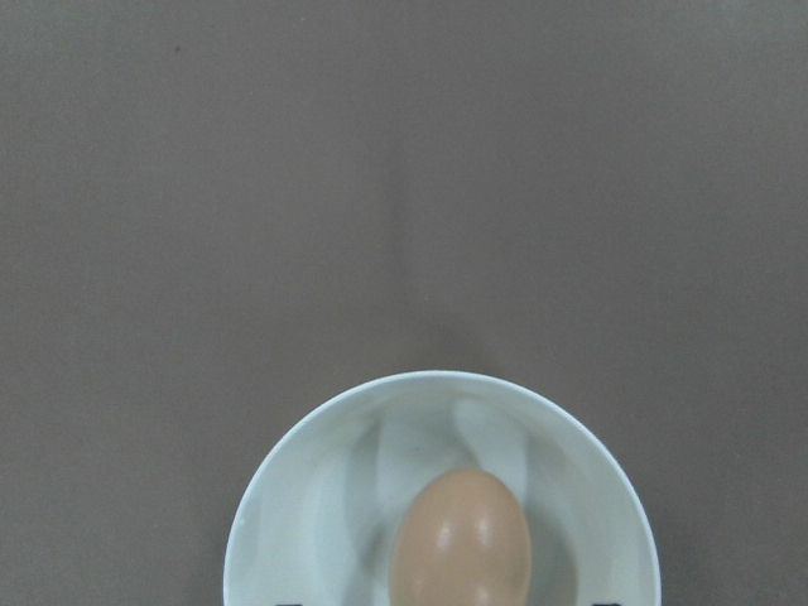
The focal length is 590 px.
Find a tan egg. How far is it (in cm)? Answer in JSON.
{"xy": [461, 552], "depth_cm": 17.5}
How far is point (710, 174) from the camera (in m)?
0.21
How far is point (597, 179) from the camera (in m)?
0.21
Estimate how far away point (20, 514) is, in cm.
21.6
